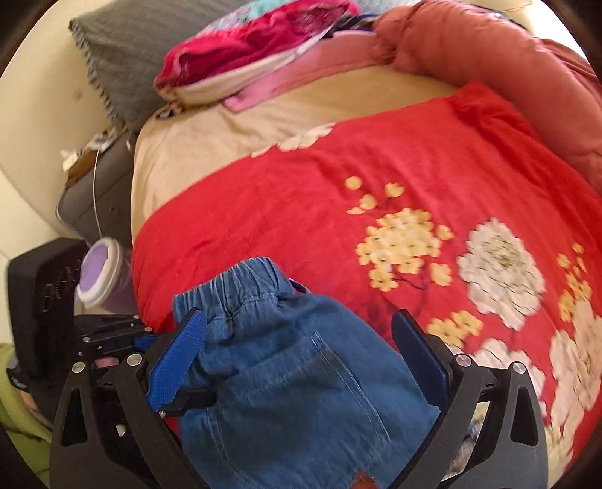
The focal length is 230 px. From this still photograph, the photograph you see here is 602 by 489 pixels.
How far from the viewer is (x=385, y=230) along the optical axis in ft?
0.67

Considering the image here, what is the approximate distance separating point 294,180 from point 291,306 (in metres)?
0.16

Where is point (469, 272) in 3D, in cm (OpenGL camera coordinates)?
(15.6, -2.3, -16.7)

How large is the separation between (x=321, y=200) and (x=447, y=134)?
0.23 m

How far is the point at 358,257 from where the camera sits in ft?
0.64

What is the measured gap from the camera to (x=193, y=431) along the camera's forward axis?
10.2cm

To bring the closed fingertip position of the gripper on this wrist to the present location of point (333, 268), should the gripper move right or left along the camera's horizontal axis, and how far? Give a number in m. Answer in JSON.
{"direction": "right", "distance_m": 0.028}

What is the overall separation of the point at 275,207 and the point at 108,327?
20.2 centimetres

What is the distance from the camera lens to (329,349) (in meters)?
0.12

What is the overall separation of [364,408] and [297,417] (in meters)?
0.04

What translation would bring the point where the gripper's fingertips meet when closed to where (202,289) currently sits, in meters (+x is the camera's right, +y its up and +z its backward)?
(-0.066, 0.008, -0.014)

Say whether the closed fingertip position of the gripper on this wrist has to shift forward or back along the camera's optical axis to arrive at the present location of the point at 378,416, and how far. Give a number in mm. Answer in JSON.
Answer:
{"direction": "back", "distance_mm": 24}

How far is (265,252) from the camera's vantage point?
0.665ft

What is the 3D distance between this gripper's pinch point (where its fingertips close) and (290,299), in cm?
0.9

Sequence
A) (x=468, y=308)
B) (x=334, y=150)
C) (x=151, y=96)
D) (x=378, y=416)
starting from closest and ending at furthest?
1. (x=378, y=416)
2. (x=468, y=308)
3. (x=334, y=150)
4. (x=151, y=96)

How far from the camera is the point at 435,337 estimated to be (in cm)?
8.0

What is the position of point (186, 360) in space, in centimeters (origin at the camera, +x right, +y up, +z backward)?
(-4.9, -5.0, -8.4)

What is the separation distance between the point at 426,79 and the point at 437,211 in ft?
1.61

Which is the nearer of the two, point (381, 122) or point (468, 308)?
point (468, 308)

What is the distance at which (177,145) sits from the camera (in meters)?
0.38

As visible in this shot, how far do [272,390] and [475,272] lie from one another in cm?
19.3

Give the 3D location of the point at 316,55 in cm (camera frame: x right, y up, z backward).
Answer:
(5.0, 54.7, -48.8)

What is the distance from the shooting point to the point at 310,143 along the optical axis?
0.28 m

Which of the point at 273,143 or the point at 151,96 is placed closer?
the point at 273,143

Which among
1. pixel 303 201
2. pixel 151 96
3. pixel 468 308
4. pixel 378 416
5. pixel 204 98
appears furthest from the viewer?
pixel 151 96

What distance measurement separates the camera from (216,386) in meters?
0.11

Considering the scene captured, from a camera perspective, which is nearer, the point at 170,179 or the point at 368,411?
the point at 368,411
